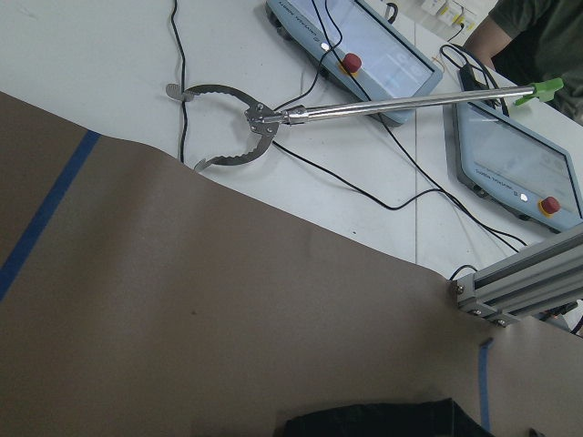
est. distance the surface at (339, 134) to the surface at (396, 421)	17 in
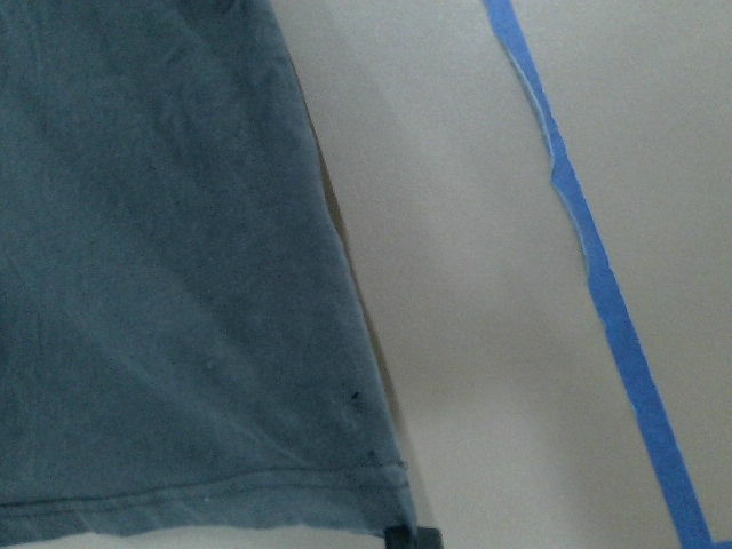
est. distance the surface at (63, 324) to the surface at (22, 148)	3 in
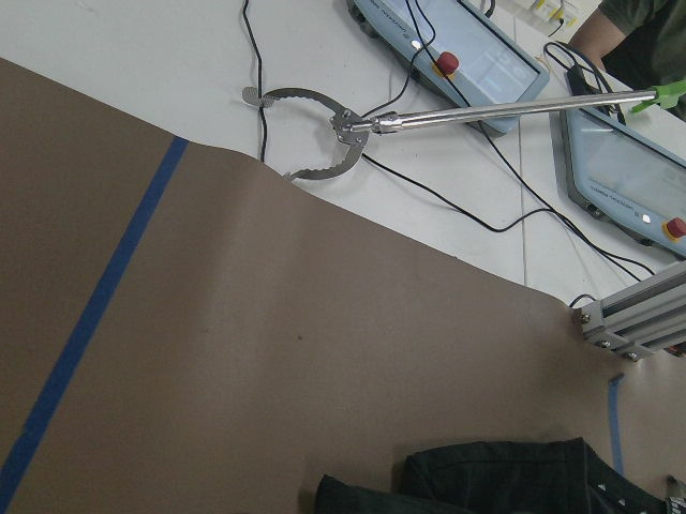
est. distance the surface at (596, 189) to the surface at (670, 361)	12 in
